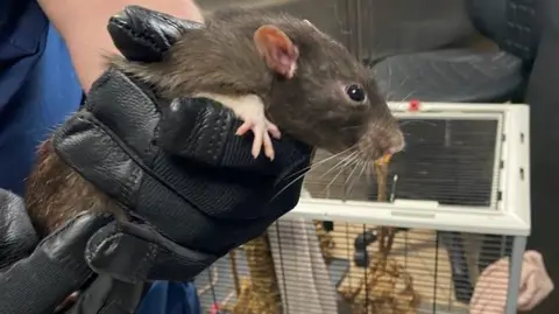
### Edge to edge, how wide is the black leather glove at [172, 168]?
~11.9 centimetres

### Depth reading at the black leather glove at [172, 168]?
~64.2 centimetres

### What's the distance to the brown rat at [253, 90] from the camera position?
~66.9 centimetres

